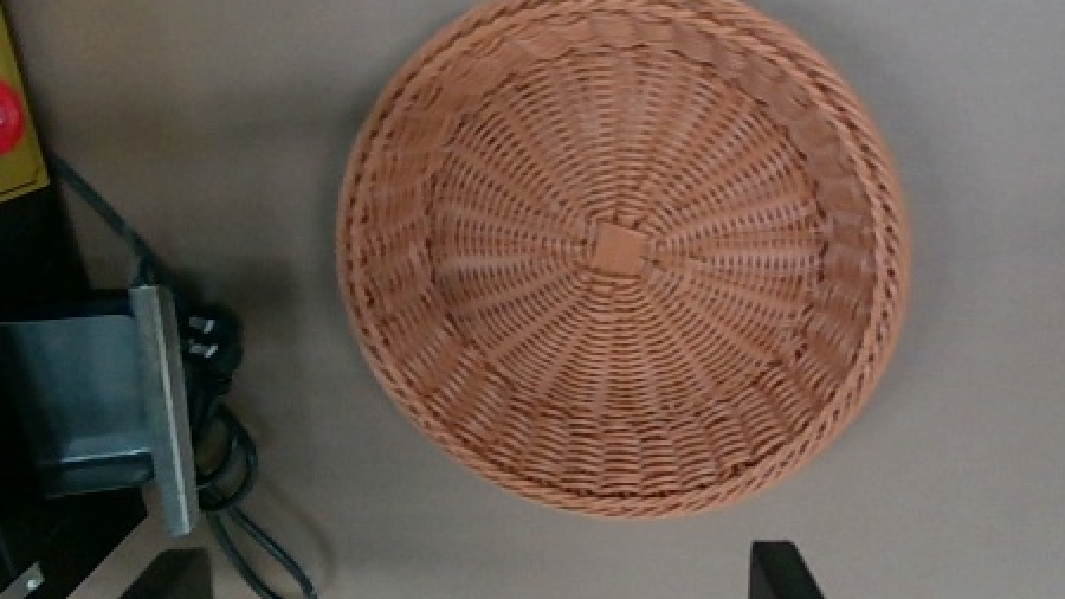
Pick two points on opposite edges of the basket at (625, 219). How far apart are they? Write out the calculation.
Actual size ≈ 28.8 cm
Opposite edges: (339, 247), (907, 247)
Size in the image = 907 - 339 = 568 px
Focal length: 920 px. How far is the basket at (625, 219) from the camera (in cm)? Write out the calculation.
Depth = focal length × actual size / size in the image = 920 × 28.8 / 568 = 46.6 cm
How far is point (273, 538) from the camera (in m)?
0.618
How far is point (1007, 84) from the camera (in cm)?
47.1
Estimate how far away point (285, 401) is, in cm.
58.2
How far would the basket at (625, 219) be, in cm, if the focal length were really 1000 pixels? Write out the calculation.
Depth = focal length × actual size / size in the image = 1000 × 28.8 / 568 = 50.7 cm
